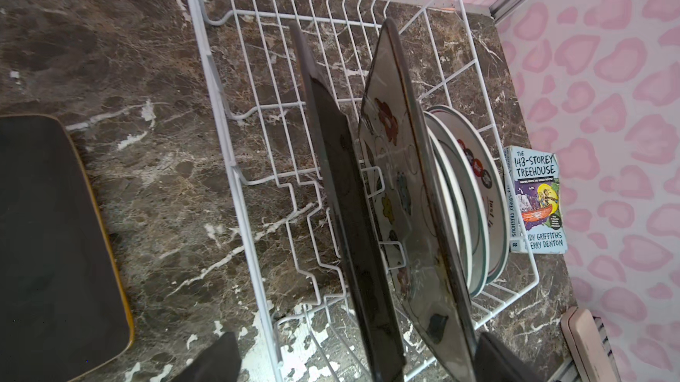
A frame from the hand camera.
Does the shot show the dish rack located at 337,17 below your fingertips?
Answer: no
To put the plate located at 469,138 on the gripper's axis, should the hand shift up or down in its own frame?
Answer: up
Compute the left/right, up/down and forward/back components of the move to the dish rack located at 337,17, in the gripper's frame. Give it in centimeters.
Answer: 2.0 left / 14.1 up / 41.4 forward
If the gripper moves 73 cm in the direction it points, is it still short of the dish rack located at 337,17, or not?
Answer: no
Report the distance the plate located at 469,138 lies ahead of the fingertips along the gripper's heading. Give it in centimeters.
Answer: 17.0
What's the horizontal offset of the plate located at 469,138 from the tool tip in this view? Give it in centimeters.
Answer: 10.6 right
